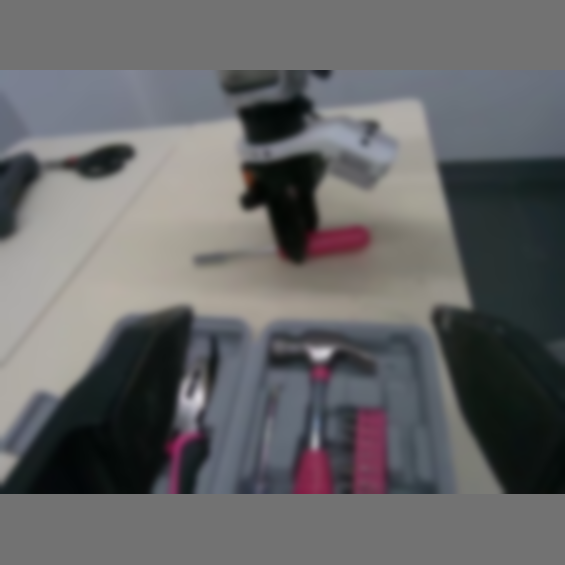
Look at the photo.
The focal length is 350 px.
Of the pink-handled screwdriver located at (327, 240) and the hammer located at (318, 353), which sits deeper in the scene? the pink-handled screwdriver
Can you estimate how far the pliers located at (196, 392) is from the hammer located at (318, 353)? about 3.4 in
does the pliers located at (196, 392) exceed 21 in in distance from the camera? no
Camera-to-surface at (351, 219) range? about 14.2 in
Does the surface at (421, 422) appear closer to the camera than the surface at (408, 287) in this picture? yes
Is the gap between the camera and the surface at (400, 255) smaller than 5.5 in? no
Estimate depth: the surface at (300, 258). about 12.6 in
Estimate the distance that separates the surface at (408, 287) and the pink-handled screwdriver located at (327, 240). about 3.2 in
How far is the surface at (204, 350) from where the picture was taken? about 10.6 in
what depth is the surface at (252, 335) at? about 11.1 in
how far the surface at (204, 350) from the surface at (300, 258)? about 4.6 in
